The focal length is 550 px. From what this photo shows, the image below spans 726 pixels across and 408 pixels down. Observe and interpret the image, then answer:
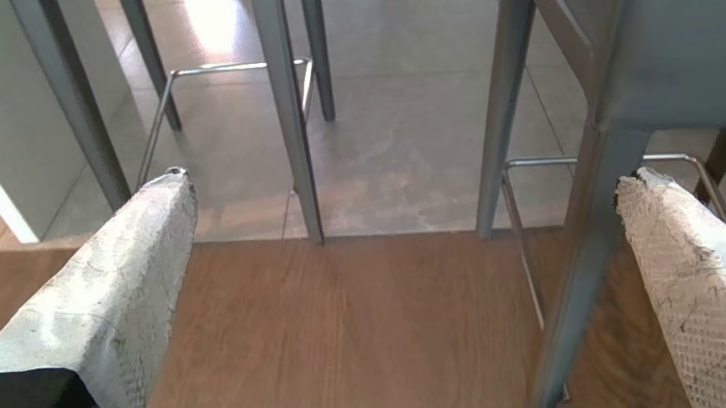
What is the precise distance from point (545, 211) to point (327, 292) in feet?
1.493

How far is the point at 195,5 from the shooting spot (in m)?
1.889

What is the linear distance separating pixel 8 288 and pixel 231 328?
454 mm

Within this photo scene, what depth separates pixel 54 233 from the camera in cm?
109.4

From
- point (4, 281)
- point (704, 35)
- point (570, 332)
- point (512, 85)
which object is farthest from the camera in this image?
point (4, 281)

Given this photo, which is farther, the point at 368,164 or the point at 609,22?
the point at 368,164

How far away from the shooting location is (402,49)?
1572mm

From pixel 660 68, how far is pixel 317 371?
657 millimetres

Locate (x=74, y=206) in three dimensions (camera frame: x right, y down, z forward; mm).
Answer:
(-617, 5, 1156)

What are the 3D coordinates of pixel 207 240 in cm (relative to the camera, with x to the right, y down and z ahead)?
(-30.3, 7.2, 106.3)

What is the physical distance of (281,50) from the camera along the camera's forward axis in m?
0.773

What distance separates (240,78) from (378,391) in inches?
39.65

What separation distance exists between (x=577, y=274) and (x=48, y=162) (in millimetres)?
1065

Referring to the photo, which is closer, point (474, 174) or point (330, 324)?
point (330, 324)

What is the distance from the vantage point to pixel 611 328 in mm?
861

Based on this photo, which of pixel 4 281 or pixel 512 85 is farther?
pixel 4 281

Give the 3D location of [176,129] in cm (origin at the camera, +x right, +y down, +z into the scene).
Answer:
(-45.9, -18.3, 133.9)

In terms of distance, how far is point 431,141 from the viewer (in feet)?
4.089

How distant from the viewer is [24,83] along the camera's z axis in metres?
1.063

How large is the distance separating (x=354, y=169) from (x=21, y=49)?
702 mm

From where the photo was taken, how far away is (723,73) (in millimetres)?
356

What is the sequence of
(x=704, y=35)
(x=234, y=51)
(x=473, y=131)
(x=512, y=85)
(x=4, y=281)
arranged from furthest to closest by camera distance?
(x=234, y=51) → (x=473, y=131) → (x=4, y=281) → (x=512, y=85) → (x=704, y=35)

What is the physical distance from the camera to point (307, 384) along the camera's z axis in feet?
2.726
